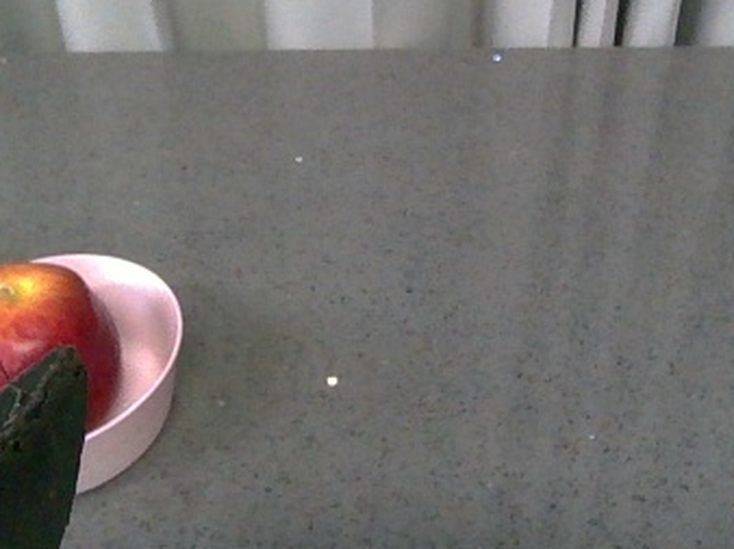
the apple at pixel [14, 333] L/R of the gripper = Left.
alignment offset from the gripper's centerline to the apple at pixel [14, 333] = 15.1 centimeters left, 15.5 centimeters down.
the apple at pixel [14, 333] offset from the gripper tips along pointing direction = 18.9 centimeters.
